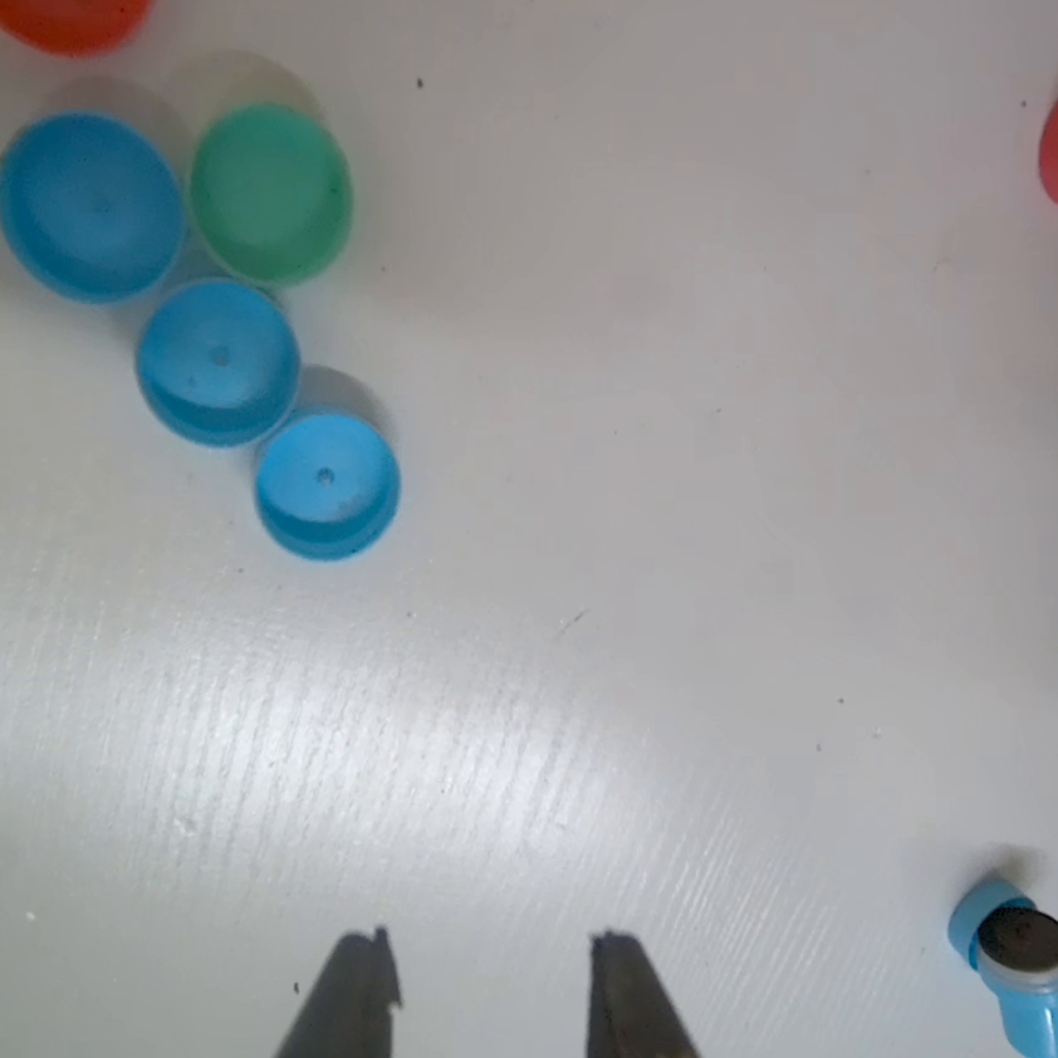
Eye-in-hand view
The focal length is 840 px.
1. need width of the blue cap at x=87, y=194
I need it in cm. Answer in JSON.
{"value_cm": 2.6}
2. From the camera, how far is the blue cap at x=87, y=194? I need it in cm. Answer in JSON.
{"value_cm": 13.0}
